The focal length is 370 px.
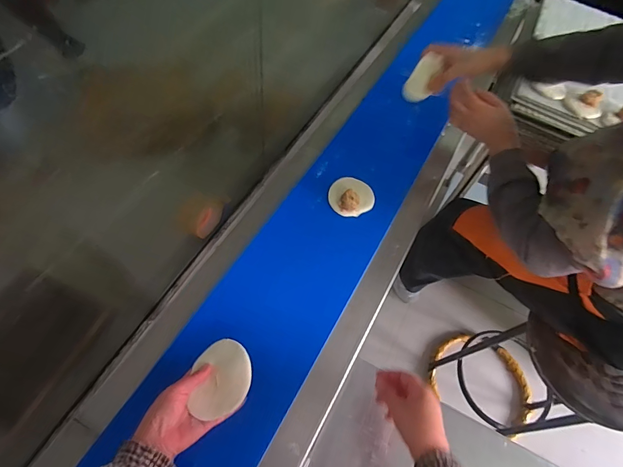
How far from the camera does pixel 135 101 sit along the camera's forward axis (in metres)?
0.628

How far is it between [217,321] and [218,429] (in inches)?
5.94

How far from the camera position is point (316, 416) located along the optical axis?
21.05 inches

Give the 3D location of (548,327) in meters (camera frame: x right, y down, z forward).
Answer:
(0.530, 0.211, 0.815)

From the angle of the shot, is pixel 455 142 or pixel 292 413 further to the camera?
pixel 455 142

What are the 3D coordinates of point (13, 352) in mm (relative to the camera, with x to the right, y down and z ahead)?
(-1021, 407, 1279)

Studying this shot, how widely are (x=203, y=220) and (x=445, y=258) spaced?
2.514 feet

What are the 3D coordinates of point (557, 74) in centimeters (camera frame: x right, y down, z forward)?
(52.1, -33.8, 77.3)

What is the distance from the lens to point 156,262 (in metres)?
0.998

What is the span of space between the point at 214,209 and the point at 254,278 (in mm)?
522

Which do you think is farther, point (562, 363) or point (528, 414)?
point (528, 414)

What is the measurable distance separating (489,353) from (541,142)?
88.2cm

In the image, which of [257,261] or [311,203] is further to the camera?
[311,203]

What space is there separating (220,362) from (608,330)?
709 millimetres

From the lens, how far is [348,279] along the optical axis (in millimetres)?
644

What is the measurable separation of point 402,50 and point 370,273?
0.725 meters

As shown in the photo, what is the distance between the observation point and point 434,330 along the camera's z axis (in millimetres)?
1521

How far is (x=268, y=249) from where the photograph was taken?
0.653 meters

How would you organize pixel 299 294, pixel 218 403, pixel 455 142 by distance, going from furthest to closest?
pixel 455 142 → pixel 299 294 → pixel 218 403

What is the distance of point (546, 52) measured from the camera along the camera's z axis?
75.4cm

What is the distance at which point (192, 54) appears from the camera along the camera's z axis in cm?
126.2

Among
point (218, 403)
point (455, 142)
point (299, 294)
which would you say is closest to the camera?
point (218, 403)

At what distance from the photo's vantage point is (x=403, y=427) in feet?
1.469
